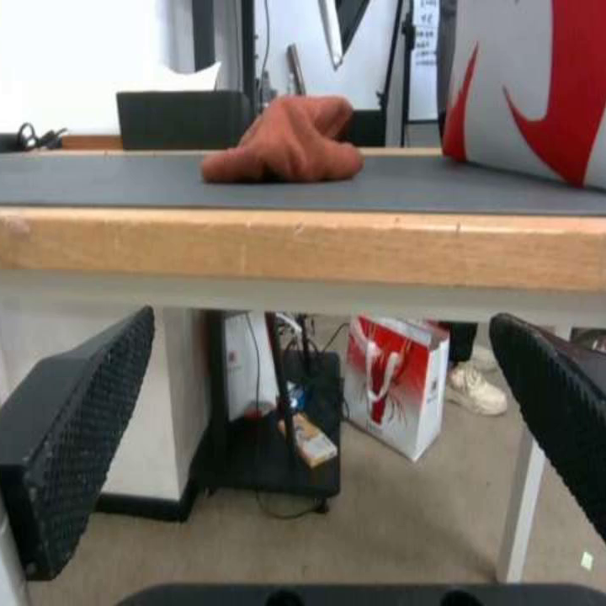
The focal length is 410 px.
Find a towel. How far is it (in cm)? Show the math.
Position in the image: (285, 142)
Endpoints: (282, 96), (282, 181)
Apparent span = 181 − 96 = 85 px
Physical span ≈ 5.9 cm
Distance from the camera = focal length × physical span ÷ apparent span = 410 × 5.9 ÷ 85 = 28.5 cm
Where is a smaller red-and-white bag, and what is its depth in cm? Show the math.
Position in the image: (394, 379)
Endpoints: (344, 385), (445, 392)
Apparent span = √((445 − 344)² + (392 − 385)²) = 101 px
Physical span ≈ 33.0 cm
Distance from the camera = focal length × physical span ÷ apparent span = 410 × 33.0 ÷ 101 = 134.0 cm
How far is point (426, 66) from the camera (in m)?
2.47
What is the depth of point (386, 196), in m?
0.25
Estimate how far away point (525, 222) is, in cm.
18.9
